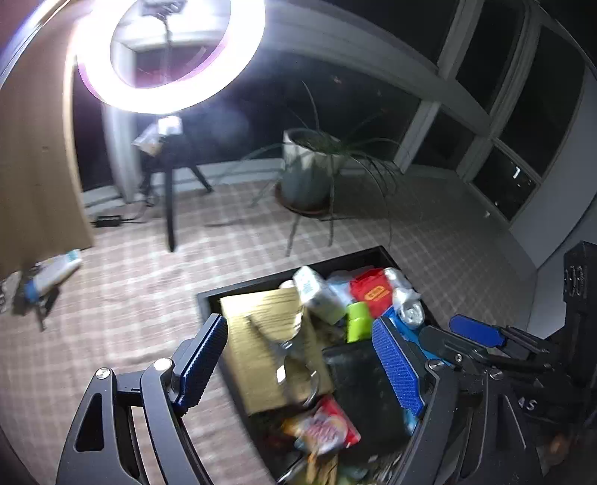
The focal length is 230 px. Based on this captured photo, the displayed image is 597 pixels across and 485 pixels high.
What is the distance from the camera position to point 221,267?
13.17 inches

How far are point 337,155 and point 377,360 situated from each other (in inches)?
12.96

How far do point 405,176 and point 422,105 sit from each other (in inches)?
11.42

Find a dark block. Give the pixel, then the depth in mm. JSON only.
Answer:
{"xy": [366, 381], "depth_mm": 196}

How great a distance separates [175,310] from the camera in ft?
0.886

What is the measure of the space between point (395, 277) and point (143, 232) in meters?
0.408

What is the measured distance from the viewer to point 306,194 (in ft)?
1.447

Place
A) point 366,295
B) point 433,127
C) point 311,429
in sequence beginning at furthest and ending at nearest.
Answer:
point 433,127
point 366,295
point 311,429

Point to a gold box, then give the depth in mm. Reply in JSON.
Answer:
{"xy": [261, 336], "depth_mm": 208}

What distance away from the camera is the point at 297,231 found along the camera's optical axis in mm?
426

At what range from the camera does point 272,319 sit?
21.6 cm

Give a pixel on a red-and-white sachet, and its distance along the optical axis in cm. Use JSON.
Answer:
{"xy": [325, 429], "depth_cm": 15.8}

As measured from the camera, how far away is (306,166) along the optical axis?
388 millimetres

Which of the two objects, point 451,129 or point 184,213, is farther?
point 451,129

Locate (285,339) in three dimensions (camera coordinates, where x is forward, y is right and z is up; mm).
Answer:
(198, -12, -79)

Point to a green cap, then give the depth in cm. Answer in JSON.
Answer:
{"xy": [358, 321], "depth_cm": 24.0}

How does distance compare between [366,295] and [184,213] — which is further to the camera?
[184,213]

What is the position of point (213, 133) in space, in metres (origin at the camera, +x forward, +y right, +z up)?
(0.423, -0.185, 0.258)

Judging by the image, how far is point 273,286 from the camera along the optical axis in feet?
0.949

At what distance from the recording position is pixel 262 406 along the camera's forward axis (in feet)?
0.547

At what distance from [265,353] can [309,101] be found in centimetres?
52.7

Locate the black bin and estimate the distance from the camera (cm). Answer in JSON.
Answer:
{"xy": [203, 299], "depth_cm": 24.7}

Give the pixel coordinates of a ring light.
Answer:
(239, 67)
